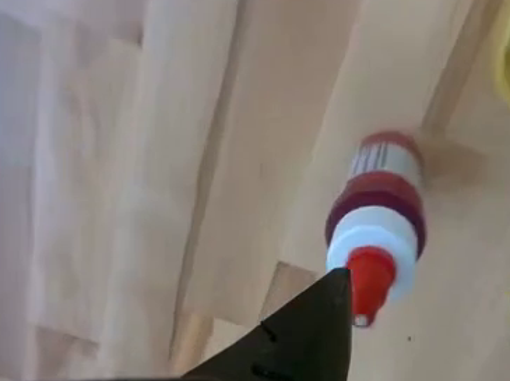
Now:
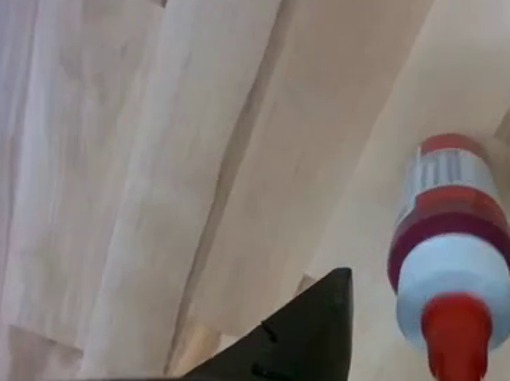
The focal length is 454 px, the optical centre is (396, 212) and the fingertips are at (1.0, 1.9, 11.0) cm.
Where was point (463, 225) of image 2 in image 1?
[379, 200]
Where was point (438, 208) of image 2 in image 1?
[362, 188]
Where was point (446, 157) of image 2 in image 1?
[376, 150]
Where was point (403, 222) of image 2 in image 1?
[337, 199]
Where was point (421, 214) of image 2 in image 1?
[349, 192]
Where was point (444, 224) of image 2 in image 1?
[365, 199]
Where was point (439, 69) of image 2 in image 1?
[368, 75]
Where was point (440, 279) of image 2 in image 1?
[359, 238]
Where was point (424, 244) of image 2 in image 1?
[349, 214]
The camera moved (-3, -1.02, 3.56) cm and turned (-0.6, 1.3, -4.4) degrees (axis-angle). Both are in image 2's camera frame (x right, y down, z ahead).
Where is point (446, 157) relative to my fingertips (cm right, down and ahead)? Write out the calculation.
Same point in image 1: (376, 150)
Lens distortion: small
Corrected for the turn = (376, 150) rotated by (0.6, -1.3, 4.4) degrees = (371, 143)
Shift in x = 371 − 446 = -75 px
Pixels from centre = 371 − 396 = -25 px
Depth = (focal length × move right − pixels from centre × move ahead) / shift = (454 × (-3) − (-25) × 3.56) / (-75) = (-1362 − (-89)) / (-75) = -1273 / (-75) = 17.0 cm
Right of the camera = (x − centre x) × depth / focal length = (446 − 396) × 17.0 / 454 = 1.9 cm
Down from the camera = (y − centre y) × depth / focal length = (157 − 212) × 17.0 / 454 = -2.1 cm
Offset = (right, down, depth) − fingertips = (1.9, -2.1, 17.0) − (1.0, 1.9, 11.0) = (0.9, -4.0, 6.0) cm
Between the fingers? no
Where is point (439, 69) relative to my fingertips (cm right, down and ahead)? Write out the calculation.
Same point in image 1: (368, 75)
Lens distortion: small
Corrected for the turn = (368, 75) rotated by (0.6, -1.3, 4.4) degrees = (368, 67)
Shift in x = 368 − 439 = -71 px
Pixels from centre = 368 − 396 = -28 px
Depth = (focal length × move right − pixels from centre × move ahead) / shift = (454 × (-3) − (-28) × 3.56) / (-71) = (-1362 − (-99.68)) / (-71) = -1262.32 / (-71) = 17.8 cm
Right of the camera = (x − centre x) × depth / focal length = (439 − 396) × 17.8 / 454 = 1.7 cm
Down from the camera = (y − centre y) × depth / focal length = (69 − 212) × 17.8 / 454 = -5.6 cm
Offset = (right, down, depth) − fingertips = (1.7, -5.6, 17.8) − (1.0, 1.9, 11.0) = (0.7, -7.5, 6.8) cm
Between the fingers? no
